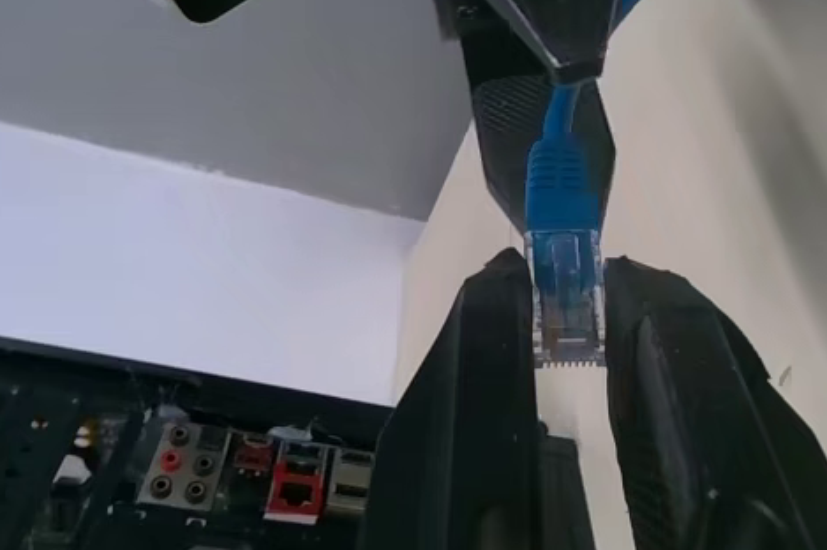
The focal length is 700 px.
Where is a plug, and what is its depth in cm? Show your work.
Pixel: (563, 270)
Edge pixels: (526, 251), (598, 248)
Size in pixels = √((598 − 526)² + (251 − 248)²) = 72 px
Actual size ≈ 1.0 cm
Distance from the camera = focal length × actual size / size in pixels = 700 × 1.0 / 72 = 9.7 cm
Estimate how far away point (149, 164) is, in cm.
84.2
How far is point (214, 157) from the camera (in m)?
0.845
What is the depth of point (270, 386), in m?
0.289
